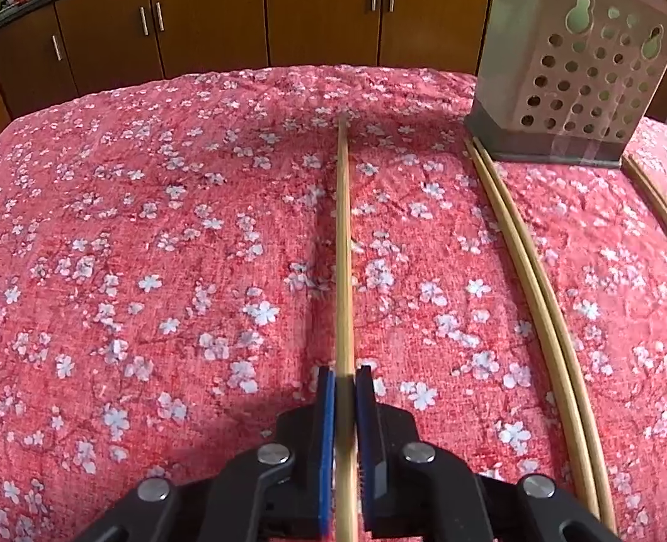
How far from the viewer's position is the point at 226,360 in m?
0.14

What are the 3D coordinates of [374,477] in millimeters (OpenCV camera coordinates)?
(8, 43, 72)

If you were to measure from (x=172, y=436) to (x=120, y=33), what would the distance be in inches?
56.17

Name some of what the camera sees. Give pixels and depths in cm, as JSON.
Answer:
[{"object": "red floral tablecloth", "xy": [125, 251], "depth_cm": 17.5}, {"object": "perforated utensil holder", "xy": [579, 75], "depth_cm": 17.8}, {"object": "bamboo chopstick", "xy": [344, 251], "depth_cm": 16.6}]

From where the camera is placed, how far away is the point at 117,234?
18.3 cm

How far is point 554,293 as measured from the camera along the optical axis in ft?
0.53

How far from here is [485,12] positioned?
3.503 feet

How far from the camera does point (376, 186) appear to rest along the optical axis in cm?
20.6

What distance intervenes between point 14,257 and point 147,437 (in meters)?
0.15

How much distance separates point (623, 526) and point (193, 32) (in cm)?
145.4

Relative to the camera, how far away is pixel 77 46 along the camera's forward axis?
1.00 meters

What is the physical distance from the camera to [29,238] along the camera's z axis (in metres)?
0.18

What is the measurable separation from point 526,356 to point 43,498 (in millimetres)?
201

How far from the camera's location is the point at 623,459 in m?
0.11

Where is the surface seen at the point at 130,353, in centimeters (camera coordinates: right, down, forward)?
(-8.3, 3.3, 14.0)

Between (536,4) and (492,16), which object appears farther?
(492,16)

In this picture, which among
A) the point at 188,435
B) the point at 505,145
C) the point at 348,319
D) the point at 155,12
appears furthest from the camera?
the point at 155,12

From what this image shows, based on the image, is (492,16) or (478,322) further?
(492,16)
